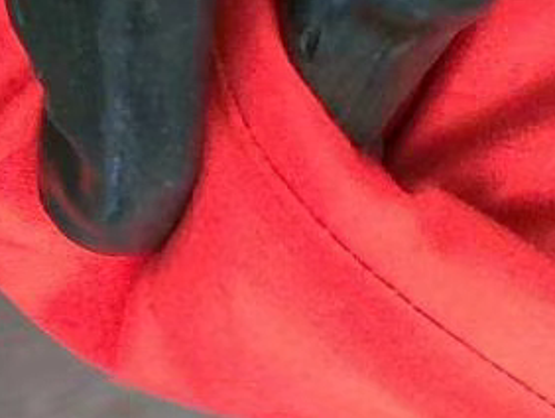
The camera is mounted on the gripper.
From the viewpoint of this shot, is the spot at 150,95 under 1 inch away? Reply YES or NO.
NO

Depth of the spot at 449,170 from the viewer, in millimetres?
About 92 millimetres

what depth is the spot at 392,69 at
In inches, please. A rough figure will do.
About 3 inches

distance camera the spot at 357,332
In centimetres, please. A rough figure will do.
About 8 centimetres

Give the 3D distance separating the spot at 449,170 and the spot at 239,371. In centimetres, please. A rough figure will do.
About 3 centimetres

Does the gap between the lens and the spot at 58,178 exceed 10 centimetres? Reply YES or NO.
NO

